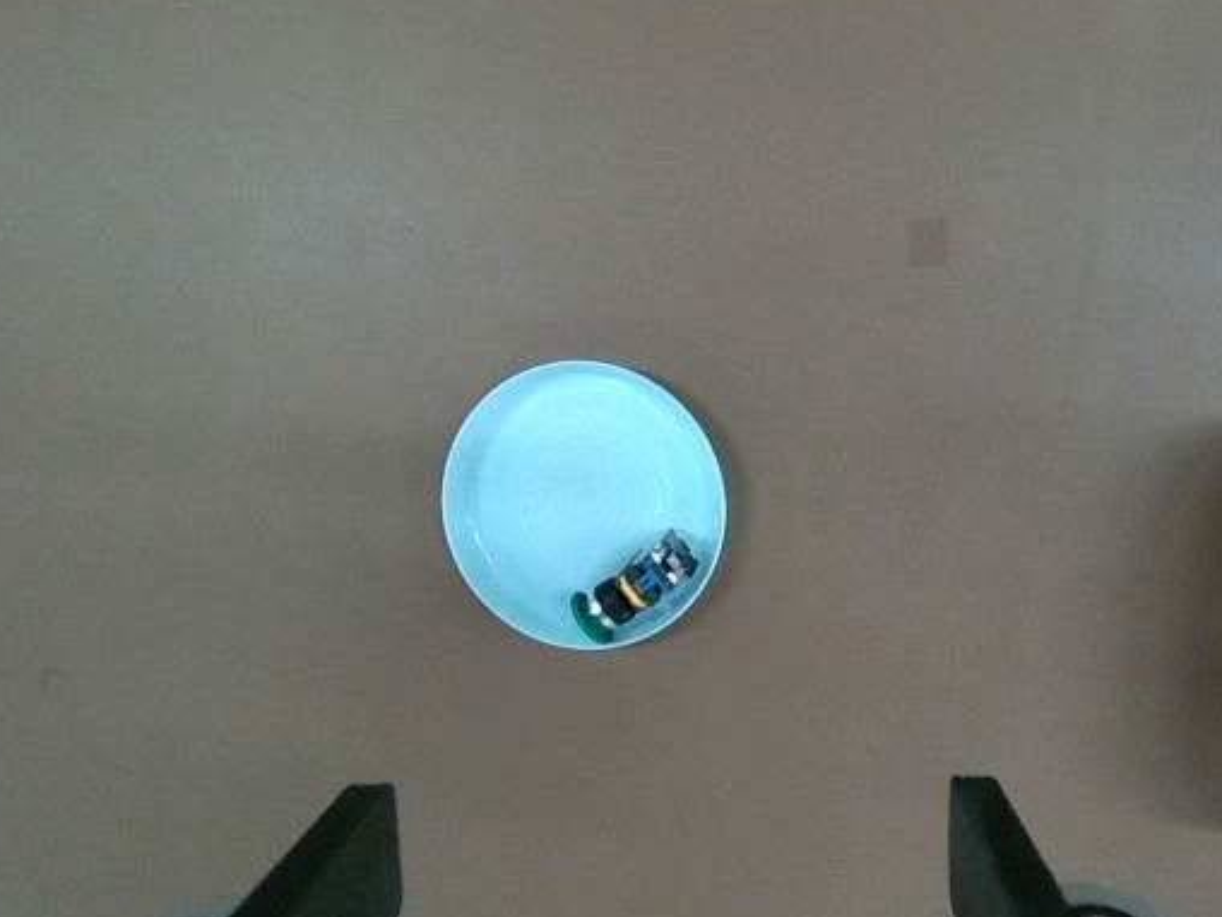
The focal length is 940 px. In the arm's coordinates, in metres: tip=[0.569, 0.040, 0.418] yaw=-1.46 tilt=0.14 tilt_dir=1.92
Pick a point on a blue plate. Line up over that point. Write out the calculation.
Blue plate: pixel (578, 458)
Spot straight below the gripper: (815, 461)
Offset right in the picture ≈ -0.151 m
Offset up in the picture ≈ 0.002 m
Picture right, in the arm's axes = (cos(yaw), sin(yaw)) = (cos(-1.46), sin(-1.46)) = (0.111, -0.994)
Picture up, in the arm's axes = (-sin(yaw), cos(yaw)) = (0.994, 0.111)
Move = offset right * picture right + offset up * picture up = -0.151 * (0.111, -0.994) + 0.002 * (0.994, 0.111) = (-0.015, 0.150) m
Goal = tip + move = (0.569, 0.040) + (-0.015, 0.150) = (0.554, 0.190) m
Distance to move = sqrt((-0.015)^2 + 0.150^2) = 0.151 m
Lined up before the move (within 0.02 m)? 0.151 >= 0.02, so no
